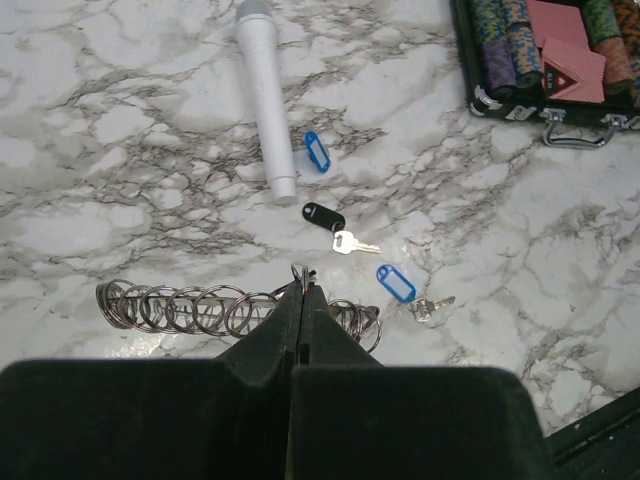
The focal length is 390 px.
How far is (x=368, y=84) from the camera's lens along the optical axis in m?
0.484

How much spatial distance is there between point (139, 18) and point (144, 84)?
8.9 cm

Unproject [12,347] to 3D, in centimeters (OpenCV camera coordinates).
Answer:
(-26.7, 8.8, 33.3)

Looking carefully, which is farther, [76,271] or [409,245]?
[409,245]

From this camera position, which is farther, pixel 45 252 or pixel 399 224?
pixel 399 224

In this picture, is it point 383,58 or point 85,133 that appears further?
point 383,58

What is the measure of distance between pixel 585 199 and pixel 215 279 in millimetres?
473

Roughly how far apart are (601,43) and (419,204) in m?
0.370

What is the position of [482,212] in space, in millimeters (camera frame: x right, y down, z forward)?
(191, -39, 467)

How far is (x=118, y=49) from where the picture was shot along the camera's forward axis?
0.428 meters

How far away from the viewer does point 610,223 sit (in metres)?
0.503

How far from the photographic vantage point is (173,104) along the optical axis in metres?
0.424

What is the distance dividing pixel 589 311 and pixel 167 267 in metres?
0.478

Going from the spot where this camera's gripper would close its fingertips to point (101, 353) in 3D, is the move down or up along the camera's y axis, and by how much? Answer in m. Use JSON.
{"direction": "down", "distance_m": 0.078}

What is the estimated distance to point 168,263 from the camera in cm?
37.8

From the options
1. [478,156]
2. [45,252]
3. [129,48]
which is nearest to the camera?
[45,252]

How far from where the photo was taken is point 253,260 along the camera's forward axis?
0.396 m

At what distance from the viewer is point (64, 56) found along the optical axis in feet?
1.356

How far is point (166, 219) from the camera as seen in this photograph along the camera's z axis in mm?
389

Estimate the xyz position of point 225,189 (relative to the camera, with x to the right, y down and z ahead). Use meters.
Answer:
(-0.102, -0.058, 0.410)

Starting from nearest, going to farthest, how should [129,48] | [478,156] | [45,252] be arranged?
[45,252]
[129,48]
[478,156]

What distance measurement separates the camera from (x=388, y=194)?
44.8 cm

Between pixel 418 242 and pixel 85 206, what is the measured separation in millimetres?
345

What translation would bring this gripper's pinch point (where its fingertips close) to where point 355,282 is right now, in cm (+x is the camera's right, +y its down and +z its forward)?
(4.1, 2.1, 26.2)

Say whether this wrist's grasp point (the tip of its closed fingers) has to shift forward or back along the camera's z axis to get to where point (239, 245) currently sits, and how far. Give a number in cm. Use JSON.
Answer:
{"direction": "forward", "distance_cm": 24.8}

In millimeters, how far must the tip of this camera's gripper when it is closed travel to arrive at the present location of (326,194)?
292

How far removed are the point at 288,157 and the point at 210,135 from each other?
3.66 inches
